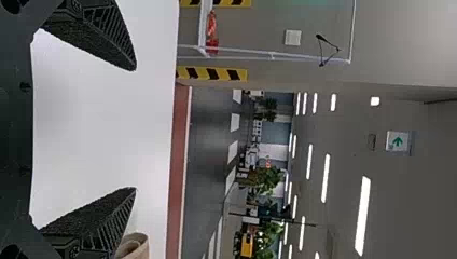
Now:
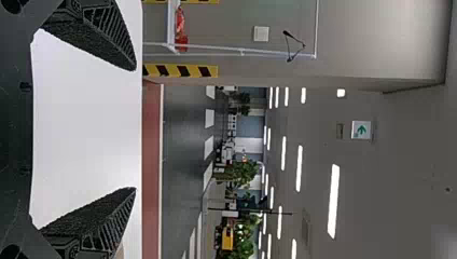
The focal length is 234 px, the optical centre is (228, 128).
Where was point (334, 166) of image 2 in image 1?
[365, 179]
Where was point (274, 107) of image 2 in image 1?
[301, 114]
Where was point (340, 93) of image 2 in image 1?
[373, 101]
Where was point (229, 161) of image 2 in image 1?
[252, 166]
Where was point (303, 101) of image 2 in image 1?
[333, 109]
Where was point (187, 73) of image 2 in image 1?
[215, 76]
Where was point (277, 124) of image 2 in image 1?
[304, 131]
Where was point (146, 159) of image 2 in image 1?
[171, 159]
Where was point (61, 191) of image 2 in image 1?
[93, 183]
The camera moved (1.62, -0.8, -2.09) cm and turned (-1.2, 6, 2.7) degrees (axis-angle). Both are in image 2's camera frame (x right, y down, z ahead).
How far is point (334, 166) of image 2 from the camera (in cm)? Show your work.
In image 1: (365, 179)
Lens distortion: small
Without the rotation = (365, 179) rotated by (1.2, -6, -2.7) degrees = (335, 166)
Disparity in x = 335 - 334 = 1 px, too small to triangulate
Depth ~ 398.9 cm
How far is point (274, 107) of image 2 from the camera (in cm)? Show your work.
In image 1: (301, 114)
Lens distortion: small
Without the rotation = (301, 114) rotated by (1.2, -6, -2.7) degrees = (274, 107)
Disparity in x = 274 - 274 = 0 px, too small to triangulate
Depth ~ 943.9 cm
